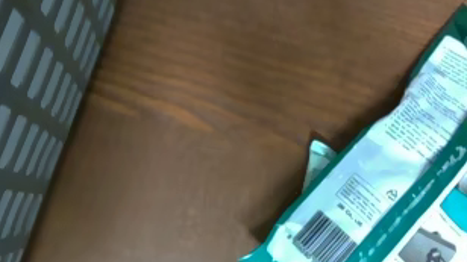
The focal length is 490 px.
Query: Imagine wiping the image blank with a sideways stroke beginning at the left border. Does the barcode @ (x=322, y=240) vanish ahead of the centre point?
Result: no
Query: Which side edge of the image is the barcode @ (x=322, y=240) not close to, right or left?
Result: left
